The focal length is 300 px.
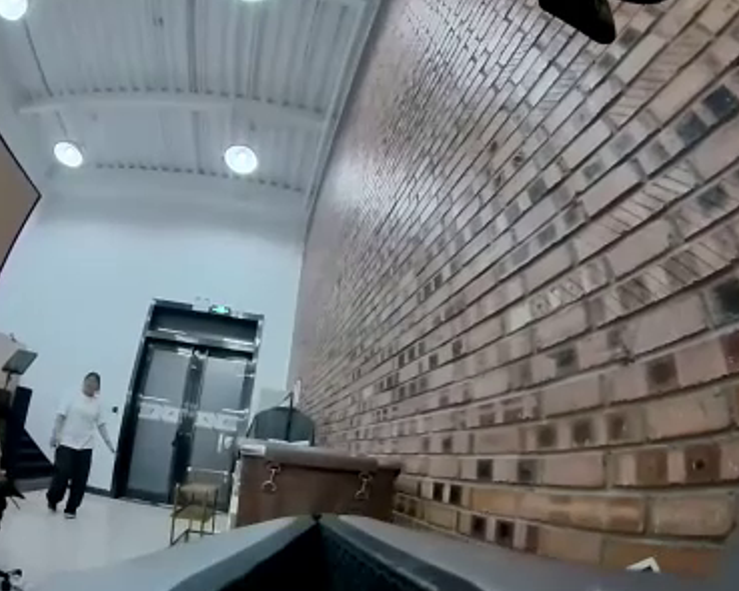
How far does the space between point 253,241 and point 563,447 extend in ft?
17.66

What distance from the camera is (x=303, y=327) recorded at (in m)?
3.64

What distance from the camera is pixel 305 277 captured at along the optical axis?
14.854 ft

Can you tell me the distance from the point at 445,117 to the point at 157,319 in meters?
4.62

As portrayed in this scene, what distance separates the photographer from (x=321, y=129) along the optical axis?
4563 mm

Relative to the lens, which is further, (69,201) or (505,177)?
(69,201)

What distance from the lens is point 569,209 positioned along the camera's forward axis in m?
0.55

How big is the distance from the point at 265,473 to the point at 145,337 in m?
4.47

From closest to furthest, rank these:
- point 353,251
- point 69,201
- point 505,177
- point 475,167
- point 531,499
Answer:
point 531,499
point 505,177
point 475,167
point 353,251
point 69,201

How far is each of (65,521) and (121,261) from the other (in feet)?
13.25

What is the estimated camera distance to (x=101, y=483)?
8.398ft

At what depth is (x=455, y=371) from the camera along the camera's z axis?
0.76 m

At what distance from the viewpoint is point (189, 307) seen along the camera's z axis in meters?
4.20

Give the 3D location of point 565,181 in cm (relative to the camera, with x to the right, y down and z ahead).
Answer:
(38.6, -23.7, 57.4)

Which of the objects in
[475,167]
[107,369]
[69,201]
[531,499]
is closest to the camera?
[531,499]

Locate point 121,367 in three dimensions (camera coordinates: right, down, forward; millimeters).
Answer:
(-3614, 883, 3424)

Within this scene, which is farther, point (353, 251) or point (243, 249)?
point (243, 249)

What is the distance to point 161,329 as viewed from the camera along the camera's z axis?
3929 millimetres

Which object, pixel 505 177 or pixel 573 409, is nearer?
pixel 573 409

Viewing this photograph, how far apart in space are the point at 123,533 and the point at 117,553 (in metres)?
0.56

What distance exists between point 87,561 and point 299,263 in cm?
495.1

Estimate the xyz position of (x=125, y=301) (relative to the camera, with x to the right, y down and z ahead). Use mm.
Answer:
(-3757, -105, 3842)

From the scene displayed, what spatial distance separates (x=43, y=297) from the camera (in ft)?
10.73
